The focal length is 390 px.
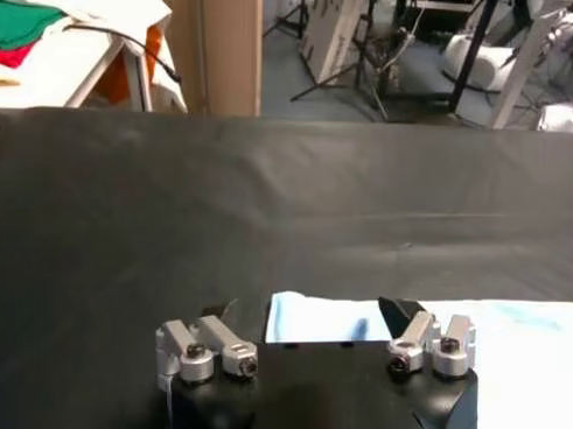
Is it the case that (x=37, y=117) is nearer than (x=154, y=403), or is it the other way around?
(x=154, y=403)

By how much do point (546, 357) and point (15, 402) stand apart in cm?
29.3

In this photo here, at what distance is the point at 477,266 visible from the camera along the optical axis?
0.278 metres

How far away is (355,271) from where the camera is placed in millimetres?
268

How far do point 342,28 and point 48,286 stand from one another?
2313 mm

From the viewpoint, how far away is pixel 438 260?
0.279 metres

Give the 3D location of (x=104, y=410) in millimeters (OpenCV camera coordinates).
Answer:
(-90, 97, 190)

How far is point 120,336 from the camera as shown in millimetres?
220

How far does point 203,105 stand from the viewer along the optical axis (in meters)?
1.788

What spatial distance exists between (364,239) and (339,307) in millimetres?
69

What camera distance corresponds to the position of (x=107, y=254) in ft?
0.865

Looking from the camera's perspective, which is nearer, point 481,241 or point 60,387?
point 60,387

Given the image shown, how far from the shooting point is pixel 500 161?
0.386 m

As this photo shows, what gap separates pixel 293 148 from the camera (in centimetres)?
37.7

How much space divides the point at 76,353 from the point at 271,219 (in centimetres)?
15.5

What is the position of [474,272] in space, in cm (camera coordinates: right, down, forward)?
(13.7, 4.2, 27.4)

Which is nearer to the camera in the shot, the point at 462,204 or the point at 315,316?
the point at 315,316
